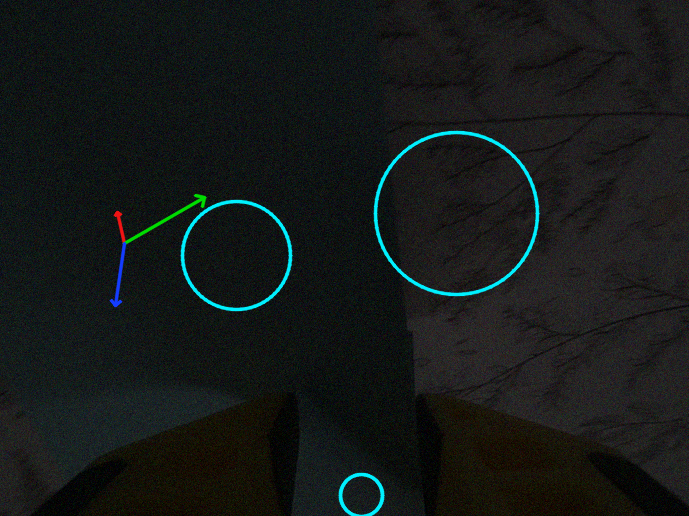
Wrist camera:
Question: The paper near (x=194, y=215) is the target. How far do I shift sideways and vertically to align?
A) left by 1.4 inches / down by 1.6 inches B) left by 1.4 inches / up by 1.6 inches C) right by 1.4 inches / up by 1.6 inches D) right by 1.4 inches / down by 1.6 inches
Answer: B)

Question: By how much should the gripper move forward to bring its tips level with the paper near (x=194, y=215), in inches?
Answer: 0.7 inches

